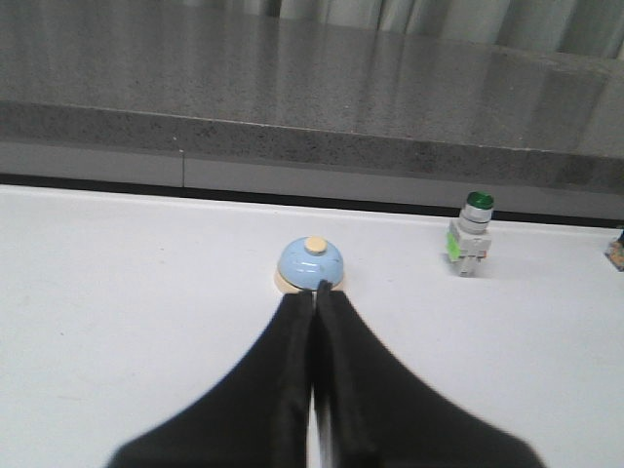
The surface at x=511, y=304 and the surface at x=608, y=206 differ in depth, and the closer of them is the surface at x=511, y=304.
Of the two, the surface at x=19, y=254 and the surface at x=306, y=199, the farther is the surface at x=306, y=199.
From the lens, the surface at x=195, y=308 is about 39.1 cm away.
